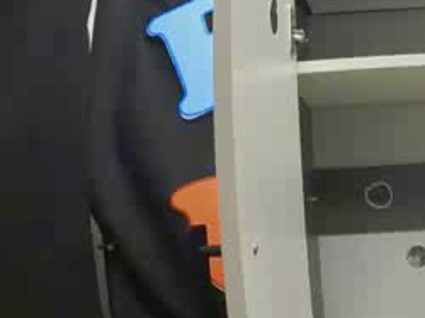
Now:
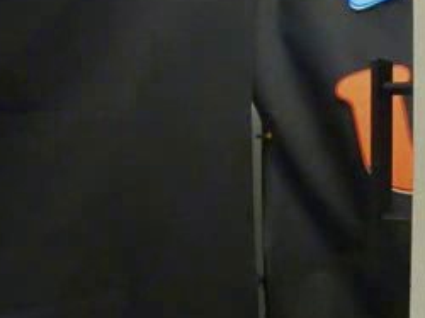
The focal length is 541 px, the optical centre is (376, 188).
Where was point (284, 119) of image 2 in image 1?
[123, 230]
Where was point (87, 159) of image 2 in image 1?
out of view
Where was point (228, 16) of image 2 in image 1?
[63, 126]
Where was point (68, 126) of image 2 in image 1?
out of view
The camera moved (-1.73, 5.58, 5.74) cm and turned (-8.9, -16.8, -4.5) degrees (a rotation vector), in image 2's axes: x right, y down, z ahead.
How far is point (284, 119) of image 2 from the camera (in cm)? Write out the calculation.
Same point in image 1: (123, 230)
Lens distortion: too large to triangulate
Depth ≈ 113.3 cm
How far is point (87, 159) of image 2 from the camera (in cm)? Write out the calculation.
Same point in image 1: out of view, so can't triangulate
Depth ≈ 77.9 cm
